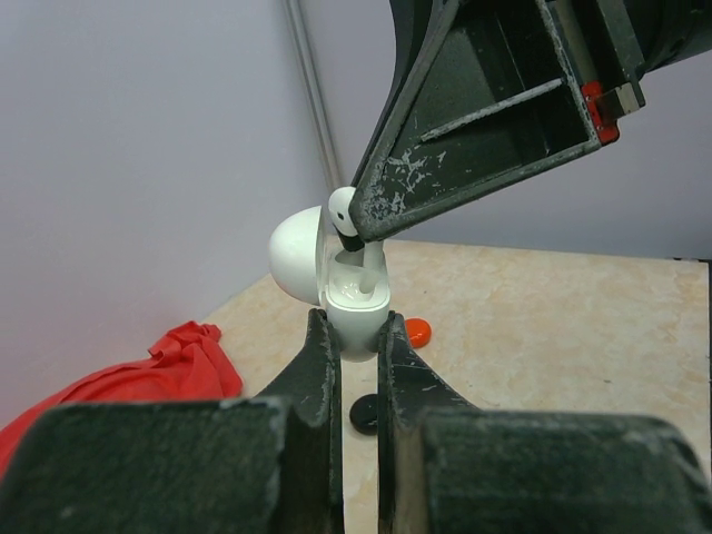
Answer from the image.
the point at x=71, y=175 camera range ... 0.57 m
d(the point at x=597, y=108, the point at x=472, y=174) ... 0.05 m
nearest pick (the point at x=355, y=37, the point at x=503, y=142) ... the point at x=503, y=142
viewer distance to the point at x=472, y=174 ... 0.14 m
